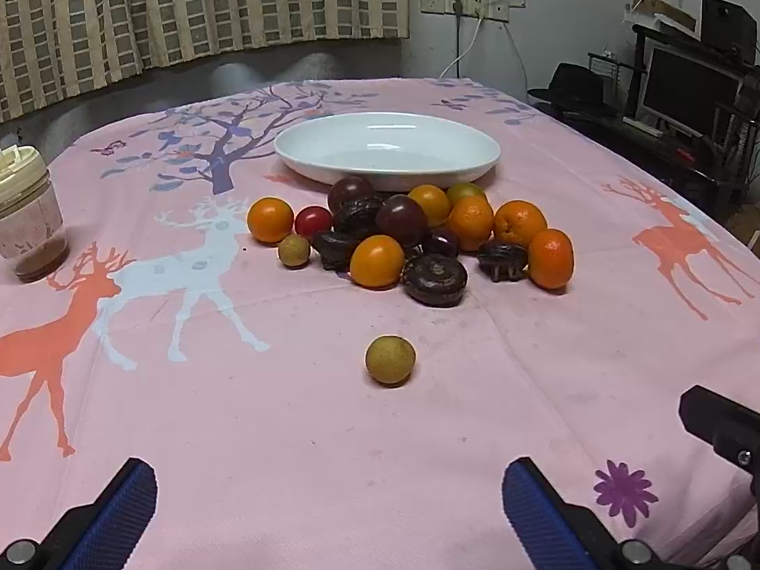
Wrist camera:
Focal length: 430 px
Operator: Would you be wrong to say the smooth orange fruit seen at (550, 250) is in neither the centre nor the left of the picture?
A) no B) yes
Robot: A
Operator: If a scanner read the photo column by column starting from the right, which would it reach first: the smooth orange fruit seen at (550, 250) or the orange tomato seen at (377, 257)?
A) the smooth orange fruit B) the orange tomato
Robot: A
